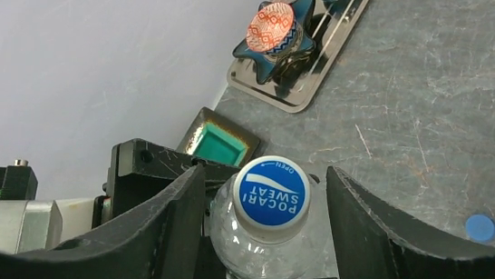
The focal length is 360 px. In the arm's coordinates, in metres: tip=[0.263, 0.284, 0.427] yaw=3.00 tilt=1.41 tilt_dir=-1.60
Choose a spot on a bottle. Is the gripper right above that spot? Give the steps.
Bottle: pixel (268, 214)
Where the gripper would land: (265, 173)
Gap right in the picture: about 0.007 m
Gap up in the picture: about -0.020 m
Picture right, in the arm's axes = (cos(yaw), sin(yaw)) = (cos(3.00), sin(3.00)) = (-0.990, 0.141)
Picture up, in the arm's axes = (-sin(yaw), cos(yaw)) = (-0.141, -0.990)
Move = gap right * picture right + gap up * picture up = 0.007 * (-0.990, 0.141) + (-0.020) * (-0.141, -0.990) = (-0.004, 0.021) m
Goal = tip + move = (0.263, 0.284) + (-0.004, 0.021) = (0.259, 0.305) m
Length of the move = sqrt((-0.004)^2 + 0.021^2) = 0.021 m
Lined up (within 0.02 m)? 0.021 >= 0.02, so no
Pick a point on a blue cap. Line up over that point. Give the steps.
Blue cap: pixel (270, 186)
Where the gripper would land: (265, 173)
Gap right in the picture: about 0.009 m
Gap up in the picture: about -0.011 m
Picture right, in the arm's axes = (cos(yaw), sin(yaw)) = (cos(3.00), sin(3.00)) = (-0.990, 0.141)
Picture up, in the arm's axes = (-sin(yaw), cos(yaw)) = (-0.141, -0.990)
Move = gap right * picture right + gap up * picture up = 0.009 * (-0.990, 0.141) + (-0.011) * (-0.141, -0.990) = (-0.007, 0.012) m
Goal = tip + move = (0.263, 0.284) + (-0.007, 0.012) = (0.256, 0.296) m
Length of the move = sqrt((-0.007)^2 + 0.012^2) = 0.014 m
Lined up before moving (within 0.02 m)? 0.014 < 0.02, so yes
